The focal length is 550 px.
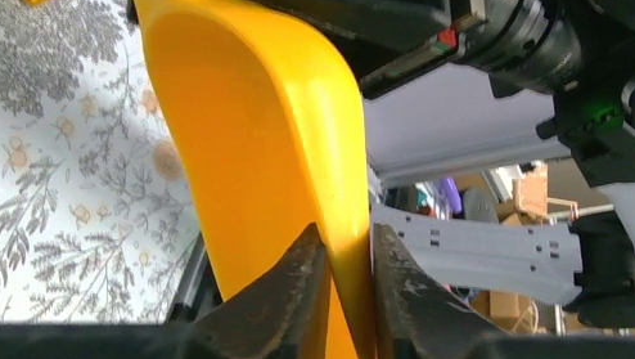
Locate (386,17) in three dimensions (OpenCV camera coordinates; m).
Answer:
(0.020, -0.046, 0.156)

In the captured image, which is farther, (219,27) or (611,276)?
(611,276)

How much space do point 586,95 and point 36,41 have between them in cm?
39.4

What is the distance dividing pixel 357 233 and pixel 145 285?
0.389 m

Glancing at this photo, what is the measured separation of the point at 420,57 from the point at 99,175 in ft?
1.158

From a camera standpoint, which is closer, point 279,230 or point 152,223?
point 279,230

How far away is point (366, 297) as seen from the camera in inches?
5.16

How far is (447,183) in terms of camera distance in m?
1.101

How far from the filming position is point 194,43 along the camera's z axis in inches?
5.78

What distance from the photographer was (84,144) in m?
0.454

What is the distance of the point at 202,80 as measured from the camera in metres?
0.158

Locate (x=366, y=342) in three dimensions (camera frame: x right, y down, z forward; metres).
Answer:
(0.012, 0.038, 0.131)

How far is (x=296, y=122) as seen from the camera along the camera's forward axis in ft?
0.410

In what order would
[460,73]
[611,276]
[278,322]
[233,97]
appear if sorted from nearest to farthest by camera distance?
1. [278,322]
2. [233,97]
3. [611,276]
4. [460,73]

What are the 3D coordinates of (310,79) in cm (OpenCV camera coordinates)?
(-0.1, -2.3, 12.9)

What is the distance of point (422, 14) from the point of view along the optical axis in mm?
156

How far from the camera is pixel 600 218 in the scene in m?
0.474

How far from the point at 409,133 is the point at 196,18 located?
0.716 metres

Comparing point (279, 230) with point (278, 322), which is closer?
point (278, 322)

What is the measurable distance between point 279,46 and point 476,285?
402 mm

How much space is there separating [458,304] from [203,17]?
91 millimetres

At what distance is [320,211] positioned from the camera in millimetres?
128

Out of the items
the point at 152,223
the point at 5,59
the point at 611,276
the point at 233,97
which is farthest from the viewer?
the point at 152,223
